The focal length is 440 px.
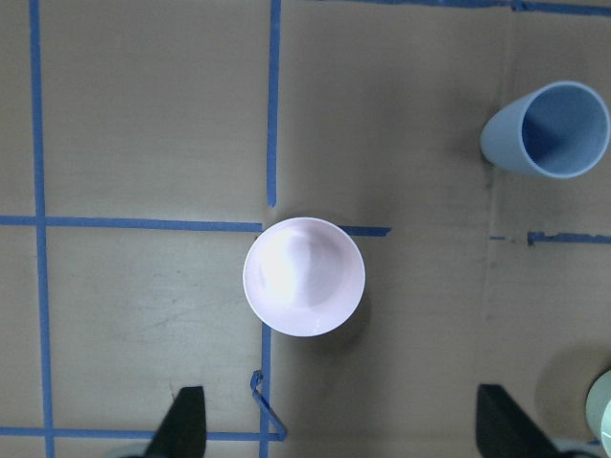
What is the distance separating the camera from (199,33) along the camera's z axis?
0.444 meters

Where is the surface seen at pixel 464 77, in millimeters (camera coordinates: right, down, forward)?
(164, -156, 454)

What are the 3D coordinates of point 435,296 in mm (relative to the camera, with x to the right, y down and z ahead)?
(142, 74, 482)

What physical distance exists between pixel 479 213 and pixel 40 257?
46.6cm

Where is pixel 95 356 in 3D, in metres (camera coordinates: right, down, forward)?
(-0.228, 0.139, 0.484)

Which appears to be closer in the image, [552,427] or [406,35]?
[406,35]

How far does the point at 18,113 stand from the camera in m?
0.451

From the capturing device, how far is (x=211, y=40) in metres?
0.445

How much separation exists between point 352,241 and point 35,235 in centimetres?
33.1

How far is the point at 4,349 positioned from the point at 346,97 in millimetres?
454

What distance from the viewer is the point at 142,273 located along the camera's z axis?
1.552 feet

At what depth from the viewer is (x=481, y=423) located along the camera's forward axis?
140 millimetres

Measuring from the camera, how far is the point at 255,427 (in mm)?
497

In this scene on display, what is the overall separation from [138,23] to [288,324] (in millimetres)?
336

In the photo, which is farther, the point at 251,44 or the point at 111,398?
the point at 111,398

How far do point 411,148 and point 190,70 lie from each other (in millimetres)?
240

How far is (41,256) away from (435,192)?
1.382 feet

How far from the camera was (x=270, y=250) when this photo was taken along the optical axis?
1.526 ft

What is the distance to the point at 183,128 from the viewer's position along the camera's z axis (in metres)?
0.456

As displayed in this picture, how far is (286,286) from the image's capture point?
47.4 centimetres

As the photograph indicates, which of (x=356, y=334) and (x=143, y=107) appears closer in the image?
(x=143, y=107)
